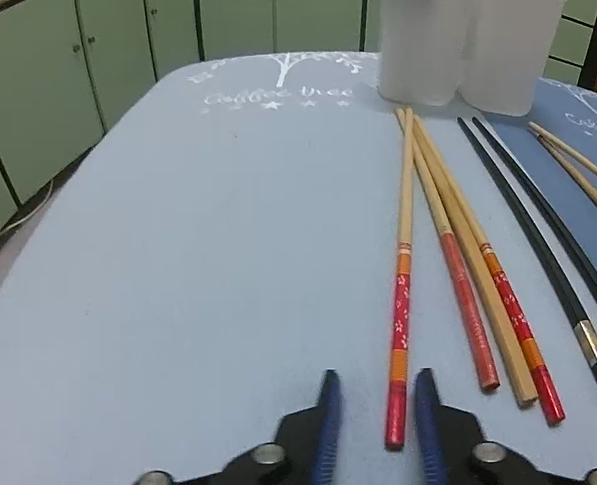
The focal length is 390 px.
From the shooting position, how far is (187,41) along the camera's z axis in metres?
1.871

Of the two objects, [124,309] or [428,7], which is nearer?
[124,309]

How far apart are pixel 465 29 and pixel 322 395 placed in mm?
286

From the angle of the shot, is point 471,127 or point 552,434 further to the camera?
point 471,127

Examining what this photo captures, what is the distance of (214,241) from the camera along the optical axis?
0.601 ft

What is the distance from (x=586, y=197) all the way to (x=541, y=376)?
15.4cm

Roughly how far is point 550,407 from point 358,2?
1.942 metres

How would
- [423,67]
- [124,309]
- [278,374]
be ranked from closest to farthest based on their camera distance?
[278,374] → [124,309] → [423,67]

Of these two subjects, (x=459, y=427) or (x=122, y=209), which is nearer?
(x=459, y=427)

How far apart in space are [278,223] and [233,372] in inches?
3.22

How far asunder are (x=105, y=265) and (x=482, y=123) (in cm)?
28.3

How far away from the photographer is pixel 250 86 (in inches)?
13.47

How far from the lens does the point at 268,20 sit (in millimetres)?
1799

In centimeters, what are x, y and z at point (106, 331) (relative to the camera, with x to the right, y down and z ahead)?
(-8.5, 3.5, 14.8)

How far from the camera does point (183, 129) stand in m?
0.285

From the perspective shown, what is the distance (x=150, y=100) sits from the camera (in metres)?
0.348

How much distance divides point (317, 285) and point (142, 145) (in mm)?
198

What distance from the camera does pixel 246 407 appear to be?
0.120 meters

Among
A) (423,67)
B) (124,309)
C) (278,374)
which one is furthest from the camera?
(423,67)

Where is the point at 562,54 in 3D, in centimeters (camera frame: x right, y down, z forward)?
(120.1, -96.5, 136.1)

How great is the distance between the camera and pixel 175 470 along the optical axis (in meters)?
0.104

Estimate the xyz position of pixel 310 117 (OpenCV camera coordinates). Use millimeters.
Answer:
(6, -94, 278)

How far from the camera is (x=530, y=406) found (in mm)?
107
